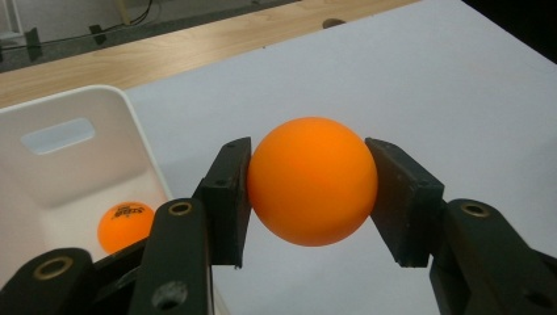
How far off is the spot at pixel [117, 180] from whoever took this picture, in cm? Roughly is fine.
24 cm.
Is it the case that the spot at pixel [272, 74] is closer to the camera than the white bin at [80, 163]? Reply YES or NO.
NO.
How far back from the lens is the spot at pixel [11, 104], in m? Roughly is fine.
0.31 m.
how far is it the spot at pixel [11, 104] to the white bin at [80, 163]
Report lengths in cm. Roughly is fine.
18 cm.
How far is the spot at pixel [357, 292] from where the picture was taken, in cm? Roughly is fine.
23 cm.
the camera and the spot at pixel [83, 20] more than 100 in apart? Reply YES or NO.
NO.
